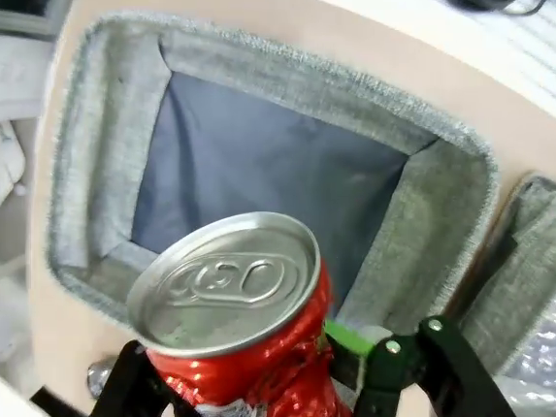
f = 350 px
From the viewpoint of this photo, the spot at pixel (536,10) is 307 mm away.
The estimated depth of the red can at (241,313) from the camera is 90 mm.
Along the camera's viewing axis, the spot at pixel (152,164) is 292 mm out.
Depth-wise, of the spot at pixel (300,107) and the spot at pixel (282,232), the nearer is the spot at pixel (282,232).
